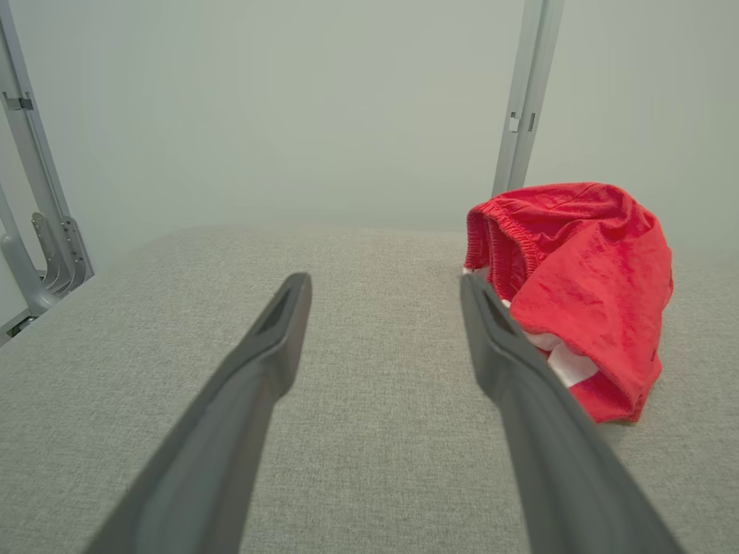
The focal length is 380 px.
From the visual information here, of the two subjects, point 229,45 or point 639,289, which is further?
point 229,45

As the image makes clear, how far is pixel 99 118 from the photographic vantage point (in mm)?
773

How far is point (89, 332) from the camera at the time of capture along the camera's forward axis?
0.324 metres

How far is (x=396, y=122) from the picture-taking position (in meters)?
0.747

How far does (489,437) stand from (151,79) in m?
0.869

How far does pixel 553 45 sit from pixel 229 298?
2.396 feet

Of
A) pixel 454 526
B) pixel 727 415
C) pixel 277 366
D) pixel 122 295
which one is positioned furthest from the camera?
pixel 122 295

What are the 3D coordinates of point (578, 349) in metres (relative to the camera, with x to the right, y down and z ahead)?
(0.131, 0.045, 0.234)

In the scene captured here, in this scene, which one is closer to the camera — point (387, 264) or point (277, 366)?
point (277, 366)

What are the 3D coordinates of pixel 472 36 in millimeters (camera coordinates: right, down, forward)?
(189, -443, 668)

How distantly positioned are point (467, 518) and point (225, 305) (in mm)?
260

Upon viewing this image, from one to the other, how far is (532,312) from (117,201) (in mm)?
943

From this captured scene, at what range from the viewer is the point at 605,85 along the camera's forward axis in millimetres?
700

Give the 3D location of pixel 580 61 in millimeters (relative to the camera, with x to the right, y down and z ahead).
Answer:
(401, -409, 684)

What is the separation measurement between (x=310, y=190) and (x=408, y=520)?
717mm

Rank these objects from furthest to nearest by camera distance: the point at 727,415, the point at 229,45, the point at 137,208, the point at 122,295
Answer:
the point at 137,208
the point at 229,45
the point at 122,295
the point at 727,415

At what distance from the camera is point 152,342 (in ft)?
1.021

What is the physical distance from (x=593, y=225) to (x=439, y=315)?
0.475 ft

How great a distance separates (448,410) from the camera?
25.7cm

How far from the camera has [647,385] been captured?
247 millimetres

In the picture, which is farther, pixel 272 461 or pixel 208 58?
pixel 208 58

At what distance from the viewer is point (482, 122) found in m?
0.738

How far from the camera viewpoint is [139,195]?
0.853 m
